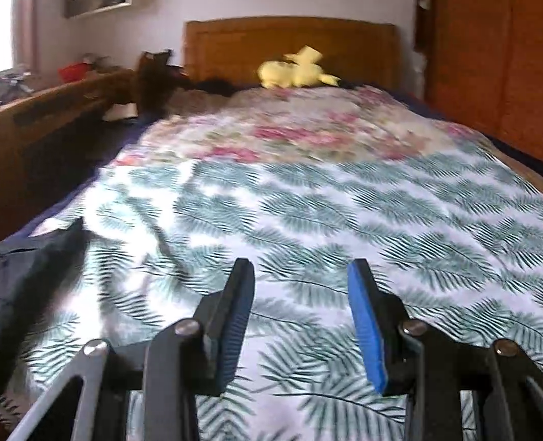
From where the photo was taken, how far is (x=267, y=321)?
0.39 metres

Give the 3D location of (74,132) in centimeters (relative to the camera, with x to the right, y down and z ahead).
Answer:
(-103.2, -41.8, 134.3)

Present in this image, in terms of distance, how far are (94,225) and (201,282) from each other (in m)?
0.31

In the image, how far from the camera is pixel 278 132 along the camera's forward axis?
1173 mm

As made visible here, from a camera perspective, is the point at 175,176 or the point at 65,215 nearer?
the point at 65,215

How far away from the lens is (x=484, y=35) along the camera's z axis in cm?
98.5

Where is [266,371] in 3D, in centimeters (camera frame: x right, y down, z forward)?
(-0.8, 16.9, 32.0)

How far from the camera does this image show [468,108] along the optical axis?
48.80 inches

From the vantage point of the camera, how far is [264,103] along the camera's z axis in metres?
1.56

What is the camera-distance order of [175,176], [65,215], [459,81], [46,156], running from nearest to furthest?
1. [65,215]
2. [175,176]
3. [46,156]
4. [459,81]

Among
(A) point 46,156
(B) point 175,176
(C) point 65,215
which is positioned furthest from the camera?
(A) point 46,156

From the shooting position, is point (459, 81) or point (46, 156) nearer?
point (46, 156)

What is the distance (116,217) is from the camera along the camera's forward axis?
24.56 inches

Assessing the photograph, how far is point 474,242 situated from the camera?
51.2 cm

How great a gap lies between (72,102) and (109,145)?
0.47 m

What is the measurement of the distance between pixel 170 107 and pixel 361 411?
5.092ft

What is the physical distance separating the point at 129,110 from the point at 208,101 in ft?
1.55

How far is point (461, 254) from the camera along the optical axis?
1.610 ft

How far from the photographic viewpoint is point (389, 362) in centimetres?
7.5

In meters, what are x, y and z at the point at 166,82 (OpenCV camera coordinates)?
(-0.600, -0.748, 1.557)

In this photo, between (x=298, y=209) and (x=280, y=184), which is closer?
(x=298, y=209)

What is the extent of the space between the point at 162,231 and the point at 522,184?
2.874 feet

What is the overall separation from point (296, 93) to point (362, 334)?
1.71 metres
